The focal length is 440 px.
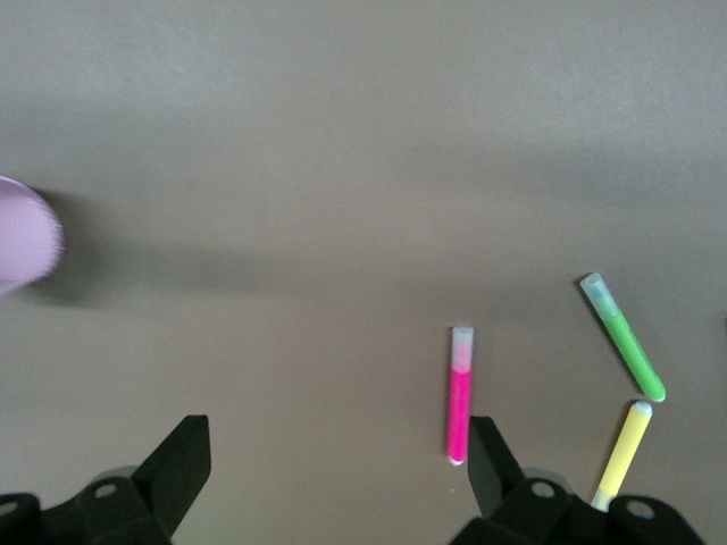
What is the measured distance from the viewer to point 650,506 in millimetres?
94

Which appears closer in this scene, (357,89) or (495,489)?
(495,489)

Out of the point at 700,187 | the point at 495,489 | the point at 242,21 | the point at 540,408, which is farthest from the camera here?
the point at 540,408

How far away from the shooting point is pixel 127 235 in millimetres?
324

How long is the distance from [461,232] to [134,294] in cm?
25.5

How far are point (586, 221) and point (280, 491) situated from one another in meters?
0.35

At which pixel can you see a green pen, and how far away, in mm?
(621, 337), 344 mm

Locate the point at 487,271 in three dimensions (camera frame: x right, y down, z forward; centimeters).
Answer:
(9.1, -0.4, 33.3)

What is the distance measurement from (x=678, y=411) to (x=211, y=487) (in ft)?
1.39

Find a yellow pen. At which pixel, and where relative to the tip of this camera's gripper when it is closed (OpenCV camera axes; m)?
(626, 454), offset (0.238, 0.094, 0.219)

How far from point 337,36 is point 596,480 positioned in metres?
0.43

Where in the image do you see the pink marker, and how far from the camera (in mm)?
(459, 399), 365 mm

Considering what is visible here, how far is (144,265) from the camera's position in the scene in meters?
0.33

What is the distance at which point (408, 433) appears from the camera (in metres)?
0.39

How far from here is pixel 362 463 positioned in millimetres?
399

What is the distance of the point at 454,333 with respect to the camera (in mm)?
348

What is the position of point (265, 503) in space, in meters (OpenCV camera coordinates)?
(-0.097, 0.216, 0.417)

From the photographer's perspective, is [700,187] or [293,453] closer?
[700,187]

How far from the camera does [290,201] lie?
1.032ft

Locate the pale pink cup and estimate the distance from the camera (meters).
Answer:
(24, 234), 0.297 meters

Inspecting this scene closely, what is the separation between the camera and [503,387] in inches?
14.54
